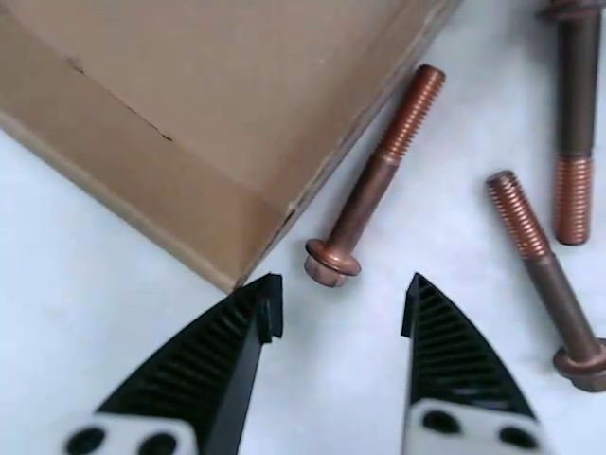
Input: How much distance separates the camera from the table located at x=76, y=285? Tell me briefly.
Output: Estimated at 186 millimeters.
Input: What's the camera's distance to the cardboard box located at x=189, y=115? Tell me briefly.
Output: Approximately 152 millimeters.
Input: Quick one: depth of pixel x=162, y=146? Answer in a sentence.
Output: Pixel x=162, y=146 sits about 148 millimeters away.
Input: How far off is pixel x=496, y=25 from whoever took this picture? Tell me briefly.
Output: Approximately 126 millimeters.
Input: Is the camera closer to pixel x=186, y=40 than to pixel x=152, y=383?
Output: No.
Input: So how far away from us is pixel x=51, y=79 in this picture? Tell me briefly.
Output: About 143 millimeters from the camera.
